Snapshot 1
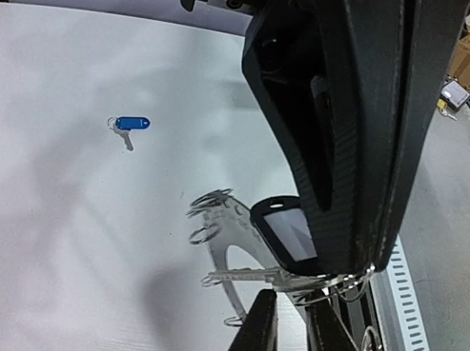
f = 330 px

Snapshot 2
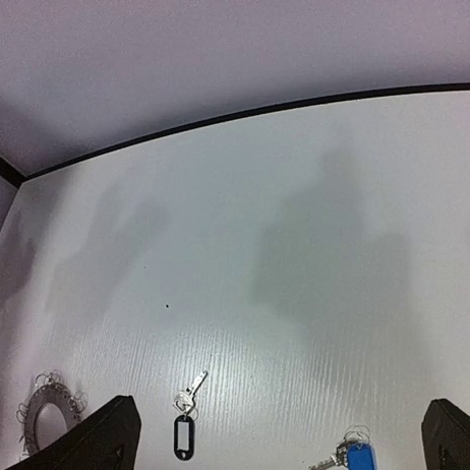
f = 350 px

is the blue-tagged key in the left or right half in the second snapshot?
Right
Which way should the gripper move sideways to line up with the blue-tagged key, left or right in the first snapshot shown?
Left
